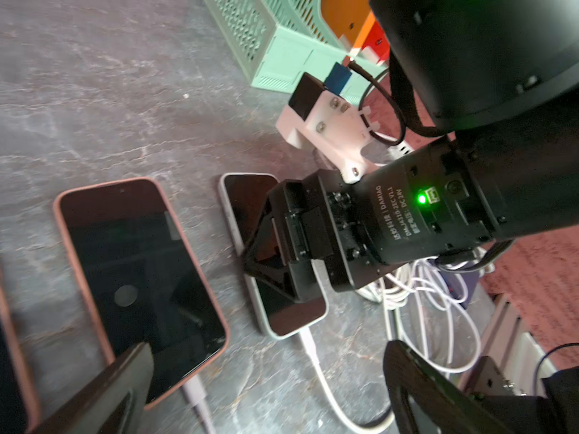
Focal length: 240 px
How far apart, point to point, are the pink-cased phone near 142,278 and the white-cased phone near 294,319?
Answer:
13.3 cm
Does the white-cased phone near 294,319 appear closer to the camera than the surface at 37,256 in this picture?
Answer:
no
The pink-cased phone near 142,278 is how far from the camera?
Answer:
16.9 cm
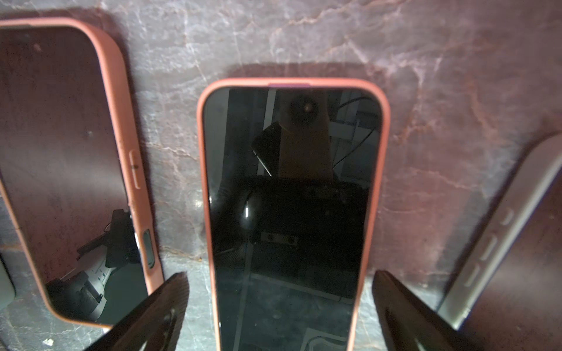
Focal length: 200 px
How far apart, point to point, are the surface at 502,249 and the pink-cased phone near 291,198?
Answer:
8.8 cm
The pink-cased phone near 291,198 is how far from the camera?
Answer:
9.0 cm
